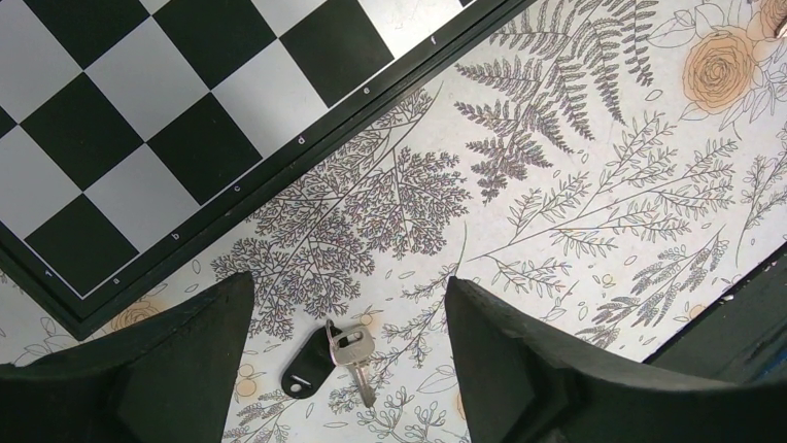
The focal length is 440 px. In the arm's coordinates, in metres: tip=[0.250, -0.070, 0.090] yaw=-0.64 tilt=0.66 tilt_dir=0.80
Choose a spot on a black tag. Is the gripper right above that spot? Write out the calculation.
Black tag: at (310, 363)
Spot straight below the gripper: (332, 234)
Offset right in the image ≈ -0.013 m
Offset up in the image ≈ -0.072 m
Image right, in the arm's axes = (cos(yaw), sin(yaw)) = (cos(-0.64), sin(-0.64)) = (0.802, -0.597)
Image up, in the arm's axes = (-sin(yaw), cos(yaw)) = (0.597, 0.802)
Move = offset right × image right + offset up × image up = -0.013 × (0.802, -0.597) + (-0.072) × (0.597, 0.802) = (-0.053, -0.050) m
Target = tip + move = (0.250, -0.070) + (-0.053, -0.050) = (0.197, -0.120) m
Length of the move = √((-0.053)² + (-0.050)²) = 0.073 m
Lined up (within 0.02 m)? 0.073 ≥ 0.02, so no
